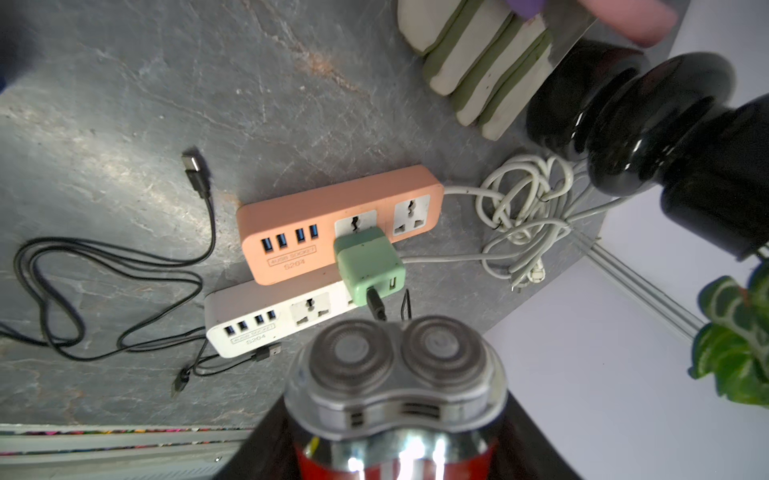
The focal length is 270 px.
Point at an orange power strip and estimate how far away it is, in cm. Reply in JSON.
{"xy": [289, 229], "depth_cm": 17.8}
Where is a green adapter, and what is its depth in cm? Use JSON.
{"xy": [369, 264], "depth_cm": 18.7}
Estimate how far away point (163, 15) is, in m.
0.117
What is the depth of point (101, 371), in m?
0.214
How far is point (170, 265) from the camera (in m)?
0.187
